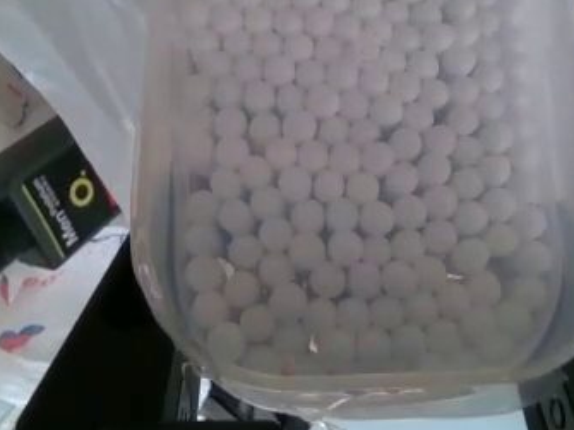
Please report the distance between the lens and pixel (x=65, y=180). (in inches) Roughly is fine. I'd say 12 in.
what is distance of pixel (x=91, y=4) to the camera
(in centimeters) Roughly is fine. Around 20 cm.
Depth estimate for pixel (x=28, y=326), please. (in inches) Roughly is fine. That's 13 in.
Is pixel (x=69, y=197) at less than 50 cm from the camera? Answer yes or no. Yes
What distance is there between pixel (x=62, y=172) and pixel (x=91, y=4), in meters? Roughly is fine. 0.12 m or so.
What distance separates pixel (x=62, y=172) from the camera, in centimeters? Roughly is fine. 30 cm, roughly.
